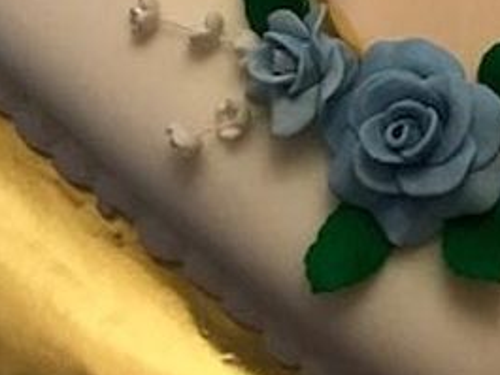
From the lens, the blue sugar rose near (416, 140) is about 76 cm away.
